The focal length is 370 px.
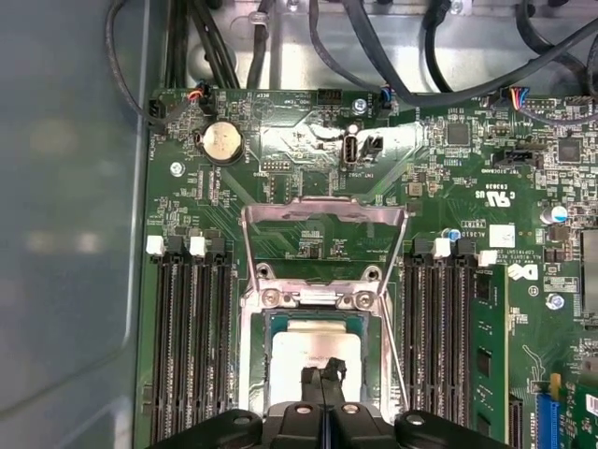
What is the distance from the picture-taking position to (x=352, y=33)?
213 millimetres

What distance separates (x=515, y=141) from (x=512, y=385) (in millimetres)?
125

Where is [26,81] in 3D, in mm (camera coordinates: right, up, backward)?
(-81, 44, -110)

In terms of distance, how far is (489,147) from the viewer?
7.59 inches

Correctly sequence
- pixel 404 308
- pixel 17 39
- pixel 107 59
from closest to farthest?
pixel 17 39 → pixel 107 59 → pixel 404 308

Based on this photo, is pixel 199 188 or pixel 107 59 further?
pixel 199 188

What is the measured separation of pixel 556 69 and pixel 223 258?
0.687 feet

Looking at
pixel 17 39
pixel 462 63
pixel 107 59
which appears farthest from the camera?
pixel 462 63

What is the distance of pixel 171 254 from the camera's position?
17.9 cm

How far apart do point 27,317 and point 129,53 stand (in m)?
0.128

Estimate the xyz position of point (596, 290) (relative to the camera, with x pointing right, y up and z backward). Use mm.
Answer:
(148, -30, -181)

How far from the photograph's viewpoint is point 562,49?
17.7cm

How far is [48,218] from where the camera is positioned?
0.404 feet

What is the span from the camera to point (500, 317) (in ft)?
0.518

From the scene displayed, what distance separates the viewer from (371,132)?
0.194 meters

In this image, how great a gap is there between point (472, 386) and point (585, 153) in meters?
0.134

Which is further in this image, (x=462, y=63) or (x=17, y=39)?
(x=462, y=63)

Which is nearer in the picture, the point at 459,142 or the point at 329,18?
the point at 459,142

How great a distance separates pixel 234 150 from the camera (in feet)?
0.619

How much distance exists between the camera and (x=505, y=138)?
0.193 metres

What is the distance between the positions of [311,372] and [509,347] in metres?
0.104

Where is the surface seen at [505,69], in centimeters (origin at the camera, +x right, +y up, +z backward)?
(11.9, 9.1, -20.9)

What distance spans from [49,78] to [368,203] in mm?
142
